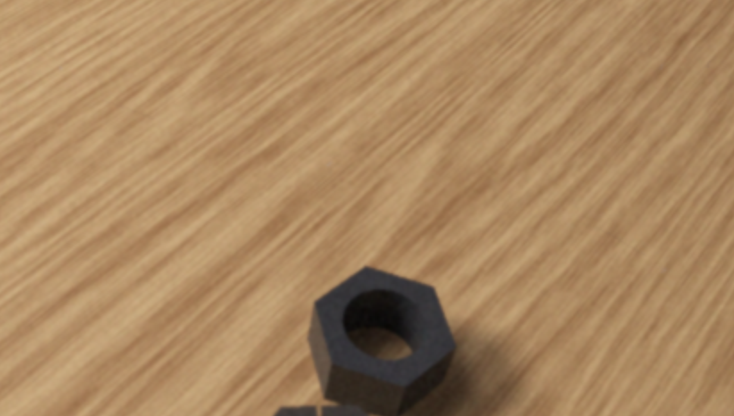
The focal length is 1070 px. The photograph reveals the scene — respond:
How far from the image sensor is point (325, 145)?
26.4cm

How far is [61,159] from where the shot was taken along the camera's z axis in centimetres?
24.9

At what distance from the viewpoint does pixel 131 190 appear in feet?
0.807

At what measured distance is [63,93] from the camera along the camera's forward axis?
0.864 ft

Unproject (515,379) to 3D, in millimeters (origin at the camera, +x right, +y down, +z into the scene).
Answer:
(31, 36, 227)

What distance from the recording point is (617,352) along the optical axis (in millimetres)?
236

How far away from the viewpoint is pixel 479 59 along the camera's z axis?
0.294 m

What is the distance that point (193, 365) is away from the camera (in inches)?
8.57

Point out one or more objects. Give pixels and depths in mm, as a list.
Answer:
- nut (393, 315): 226 mm

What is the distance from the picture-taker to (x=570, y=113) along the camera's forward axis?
28.5cm

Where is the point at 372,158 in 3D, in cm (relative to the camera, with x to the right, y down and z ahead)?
(0.1, -1.2, 26.4)
